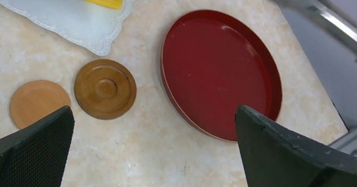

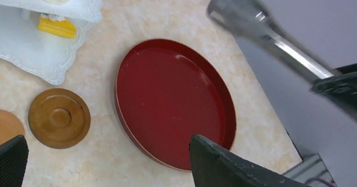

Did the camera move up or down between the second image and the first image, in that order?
Down
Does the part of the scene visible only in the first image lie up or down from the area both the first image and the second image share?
Down
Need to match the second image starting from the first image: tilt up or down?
Up
